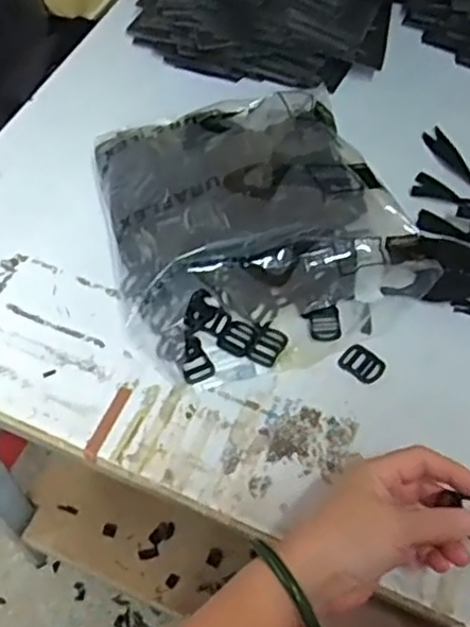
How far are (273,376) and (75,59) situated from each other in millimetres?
453

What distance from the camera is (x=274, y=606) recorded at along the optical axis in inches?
15.86

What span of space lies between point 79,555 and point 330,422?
2.027 ft

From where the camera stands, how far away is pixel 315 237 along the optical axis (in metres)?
0.616

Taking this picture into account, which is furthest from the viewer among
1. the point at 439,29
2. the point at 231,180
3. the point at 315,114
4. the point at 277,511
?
the point at 439,29

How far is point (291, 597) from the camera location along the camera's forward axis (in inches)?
15.82

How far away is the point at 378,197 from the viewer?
647 mm

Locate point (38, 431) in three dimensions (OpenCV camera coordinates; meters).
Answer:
(-0.157, 0.094, 0.557)

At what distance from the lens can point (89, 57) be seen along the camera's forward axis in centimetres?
79.7

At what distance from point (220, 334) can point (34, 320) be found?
16.4 cm

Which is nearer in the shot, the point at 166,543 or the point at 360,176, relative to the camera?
the point at 360,176

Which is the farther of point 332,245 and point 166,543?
point 166,543

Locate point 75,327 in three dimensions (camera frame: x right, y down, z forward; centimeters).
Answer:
(-13.9, 1.2, 60.6)

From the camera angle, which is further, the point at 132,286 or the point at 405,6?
the point at 405,6

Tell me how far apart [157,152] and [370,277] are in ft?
0.752

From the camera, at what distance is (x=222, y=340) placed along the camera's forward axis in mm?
603

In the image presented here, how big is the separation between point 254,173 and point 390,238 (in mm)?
137

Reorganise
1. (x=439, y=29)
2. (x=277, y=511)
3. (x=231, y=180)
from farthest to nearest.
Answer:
(x=439, y=29) > (x=231, y=180) > (x=277, y=511)

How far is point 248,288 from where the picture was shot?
0.613 m

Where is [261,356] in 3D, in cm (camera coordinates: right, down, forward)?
(2.2, 3.6, 59.3)

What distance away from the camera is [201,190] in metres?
0.604

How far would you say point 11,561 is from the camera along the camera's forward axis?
3.925 ft

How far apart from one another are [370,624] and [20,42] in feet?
2.548
